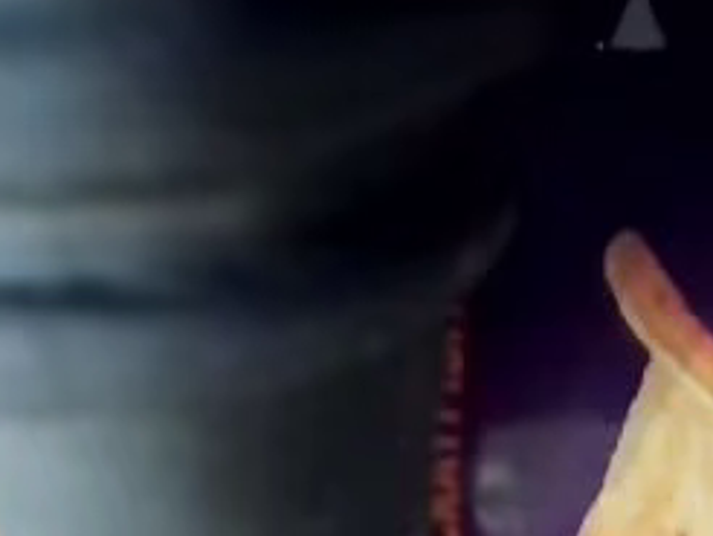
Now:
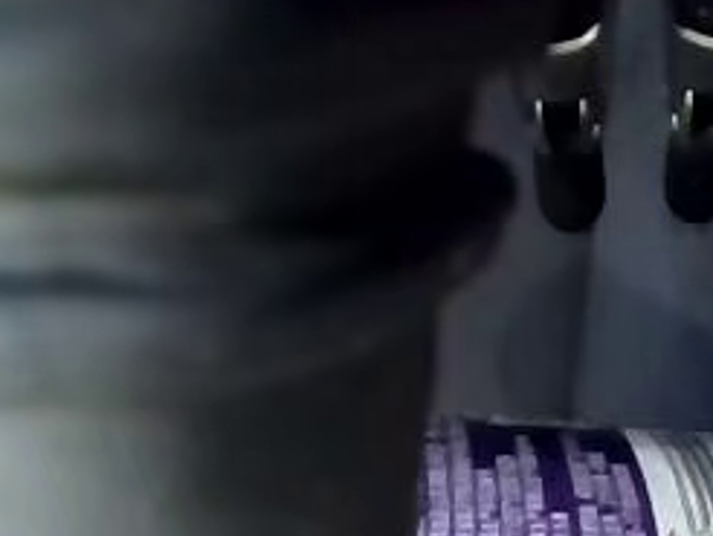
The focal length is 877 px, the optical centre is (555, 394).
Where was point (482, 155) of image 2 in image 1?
on the gripper
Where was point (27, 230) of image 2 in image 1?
on the gripper
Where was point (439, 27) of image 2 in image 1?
on the gripper
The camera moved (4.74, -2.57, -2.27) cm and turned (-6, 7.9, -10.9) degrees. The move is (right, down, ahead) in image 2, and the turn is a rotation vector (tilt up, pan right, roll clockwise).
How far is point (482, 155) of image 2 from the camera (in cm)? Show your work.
Match in image 1: it moves with the camera, so can't triangulate
Depth by eye ~ 6.0 cm
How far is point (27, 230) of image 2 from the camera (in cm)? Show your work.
Match in image 1: it moves with the camera, so can't triangulate
Depth by eye ~ 4.6 cm
